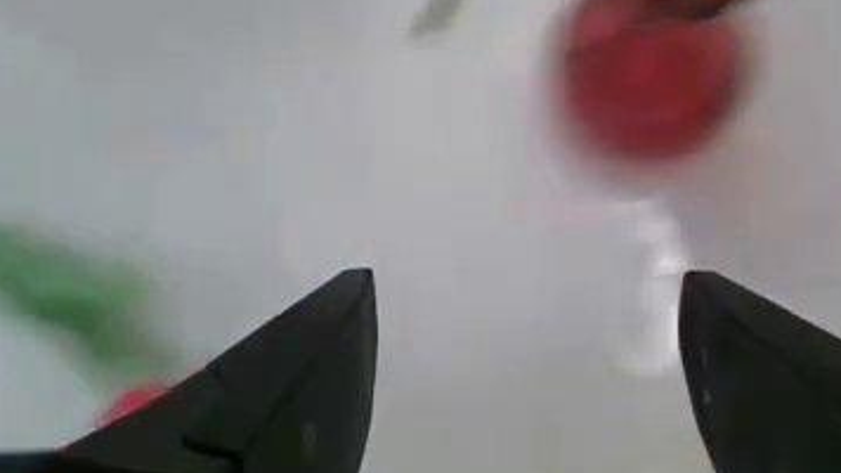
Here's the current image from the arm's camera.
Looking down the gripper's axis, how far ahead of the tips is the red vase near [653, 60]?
It's 19 centimetres.
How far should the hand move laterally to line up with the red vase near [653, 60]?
About 6 centimetres to the right.
